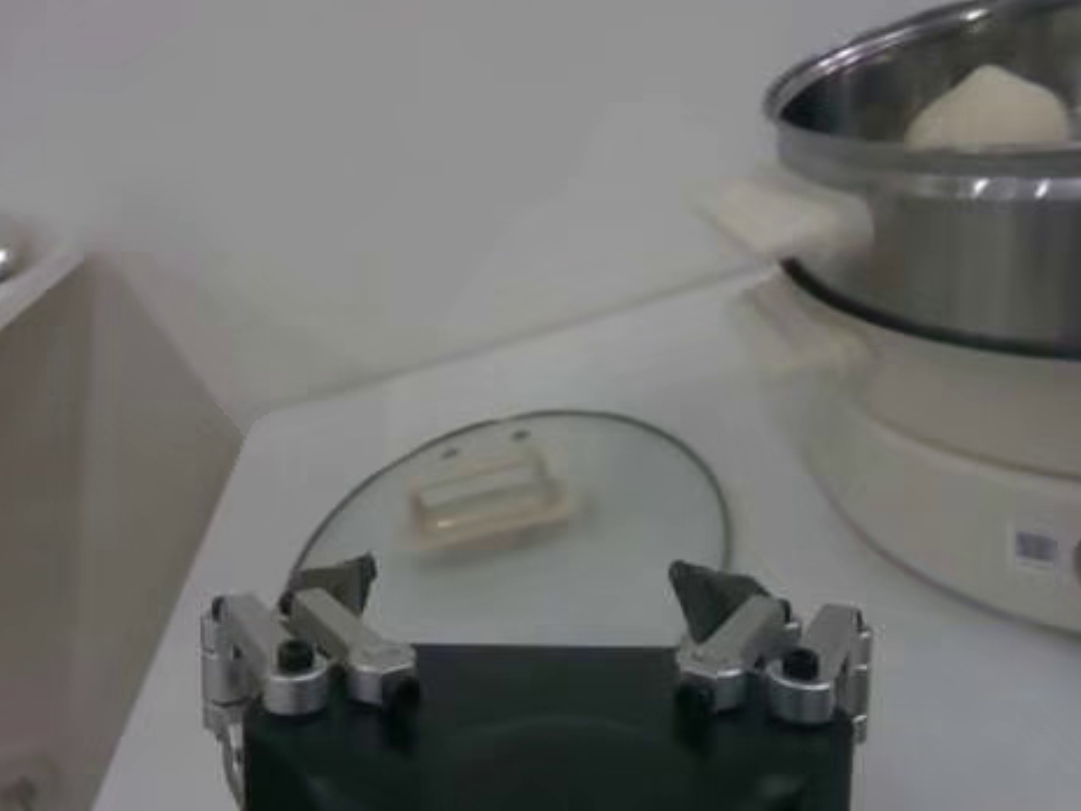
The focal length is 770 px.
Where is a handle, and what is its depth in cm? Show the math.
Position in the image: (786, 217)
Endpoints: (709, 215), (870, 215)
Apparent size = 870 - 709 = 161 px
True size ~ 6.7 cm
Depth = focal length * true size / apparent size = 770 * 6.7 / 161 = 32.0 cm
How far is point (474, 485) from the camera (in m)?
0.455
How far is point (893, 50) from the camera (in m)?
0.411
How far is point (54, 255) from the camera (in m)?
0.628
